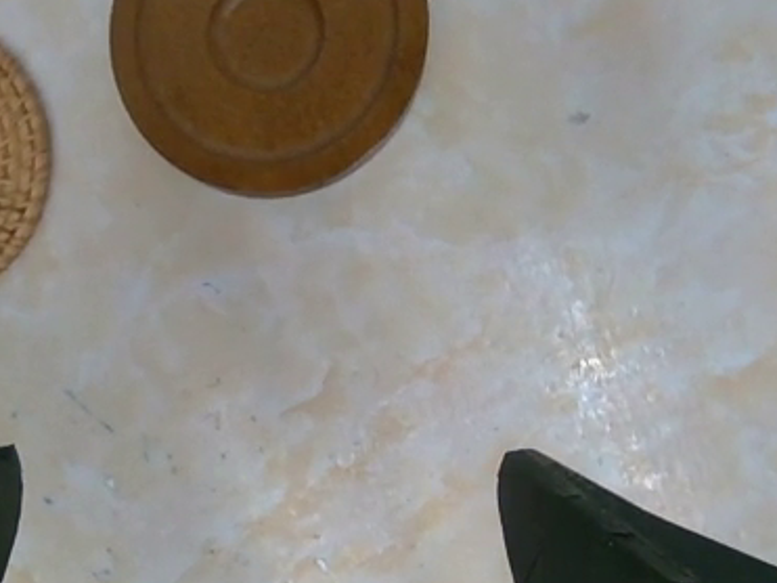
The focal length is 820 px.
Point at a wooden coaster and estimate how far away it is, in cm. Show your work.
Pixel: (269, 30)
Opposite edges: (112, 30), (426, 30)
Span in the image = 426 - 112 = 314 px
Physical span ≈ 10.7 cm
Distance = focal length × physical span / span in the image = 820 × 10.7 / 314 = 27.9 cm
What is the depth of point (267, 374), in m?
0.297
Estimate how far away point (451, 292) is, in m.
0.286
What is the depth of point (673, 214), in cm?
27.3
